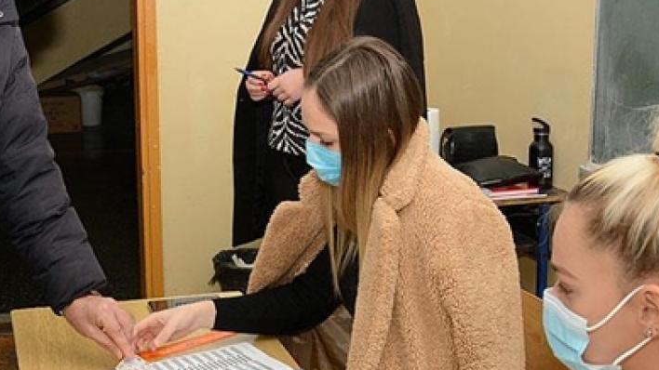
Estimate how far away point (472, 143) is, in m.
3.211
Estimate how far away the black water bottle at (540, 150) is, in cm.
304.3
